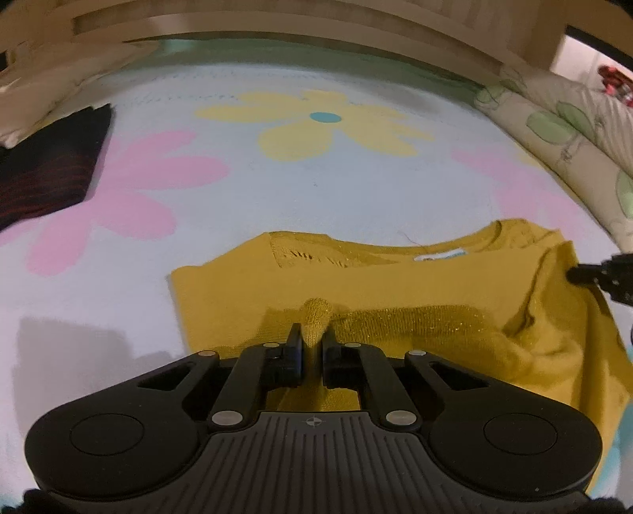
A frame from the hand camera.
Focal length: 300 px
Operator: Depth comparison between point (139, 350) and point (489, 266): which is farther?
1. point (139, 350) 2. point (489, 266)
Robot: 2
Operator: For my depth test, please say which of point (107, 70) and point (513, 210) is the farther object.
1. point (107, 70) 2. point (513, 210)
Robot: 1
Operator: What distance separates point (66, 287) from the camera?
1. 15.5 cm 2. 8.5 cm 3. 4.7 cm
Robot: 1
